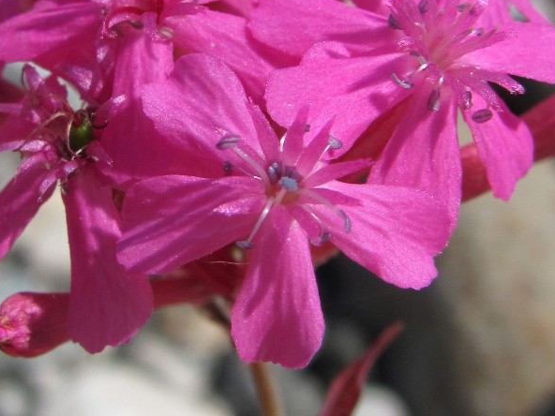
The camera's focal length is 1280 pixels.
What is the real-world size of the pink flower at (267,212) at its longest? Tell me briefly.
Estimated 0.015 m.
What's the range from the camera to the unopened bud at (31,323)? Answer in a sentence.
The camera is 0.063 m from the unopened bud at (31,323).
